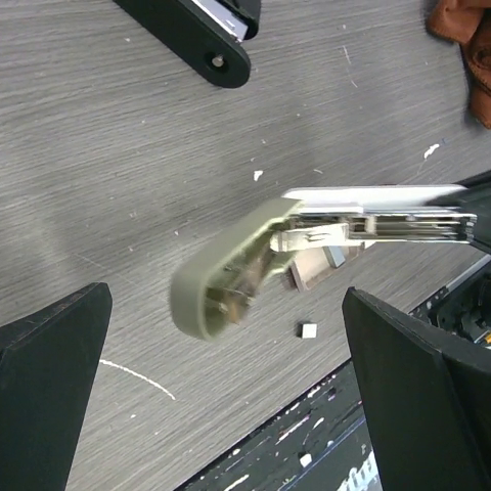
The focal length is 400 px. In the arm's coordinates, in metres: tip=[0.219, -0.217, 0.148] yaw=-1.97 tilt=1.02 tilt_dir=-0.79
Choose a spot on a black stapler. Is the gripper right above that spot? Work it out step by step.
Black stapler: pixel (205, 31)
Where the gripper would land: (225, 292)
Error right in the image ≈ 0.040 m (measured in the arm's xy plane; from this camera angle, the point appears left of the landing spot)
Error up in the image ≈ 0.156 m
Image right, in the arm's axes = (cos(yaw), sin(yaw)) = (cos(-1.97), sin(-1.97)) = (-0.389, -0.921)
Image up, in the arm's axes = (-sin(yaw), cos(yaw)) = (0.921, -0.389)
Move = error right × image right + error up × image up = 0.040 × (-0.389, -0.921) + 0.156 × (0.921, -0.389) = (0.128, -0.098) m
Target = tip + move = (0.219, -0.217) + (0.128, -0.098) = (0.347, -0.315) m
Distance to move = √(0.128² + (-0.098)²) = 0.161 m
Lined up (within 0.02 m)? 0.161 ≥ 0.02, so no
